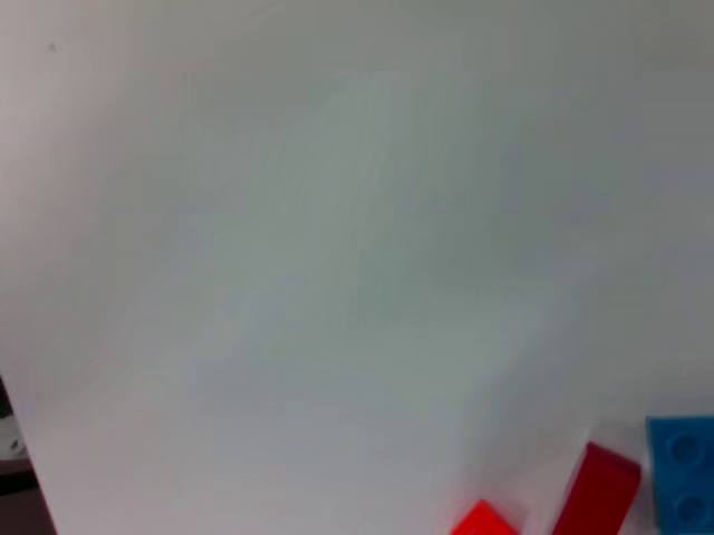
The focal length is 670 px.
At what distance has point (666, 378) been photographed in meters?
0.195

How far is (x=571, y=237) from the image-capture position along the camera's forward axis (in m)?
0.206

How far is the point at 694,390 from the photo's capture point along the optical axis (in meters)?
0.193

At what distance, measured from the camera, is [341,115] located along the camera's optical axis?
0.753 feet

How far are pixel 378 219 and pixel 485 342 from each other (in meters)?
0.053

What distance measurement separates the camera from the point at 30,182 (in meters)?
0.257

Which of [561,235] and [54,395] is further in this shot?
[54,395]

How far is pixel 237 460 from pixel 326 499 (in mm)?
33

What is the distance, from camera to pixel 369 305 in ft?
0.718

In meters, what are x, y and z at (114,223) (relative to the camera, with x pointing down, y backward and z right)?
(-0.017, -0.246, -0.090)

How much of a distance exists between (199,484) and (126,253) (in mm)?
85

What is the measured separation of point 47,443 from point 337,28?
17.8 cm

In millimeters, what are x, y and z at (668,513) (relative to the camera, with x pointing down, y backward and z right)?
(65, -181, 81)

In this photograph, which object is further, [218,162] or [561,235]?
[218,162]

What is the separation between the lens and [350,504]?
0.699ft

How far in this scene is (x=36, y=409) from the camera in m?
0.245

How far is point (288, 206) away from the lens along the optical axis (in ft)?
0.755

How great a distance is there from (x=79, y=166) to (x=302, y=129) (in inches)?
3.43

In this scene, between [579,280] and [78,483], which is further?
[78,483]

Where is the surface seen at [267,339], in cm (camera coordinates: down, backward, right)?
(2.3, -22.6, -3.2)

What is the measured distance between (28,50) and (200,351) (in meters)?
0.139
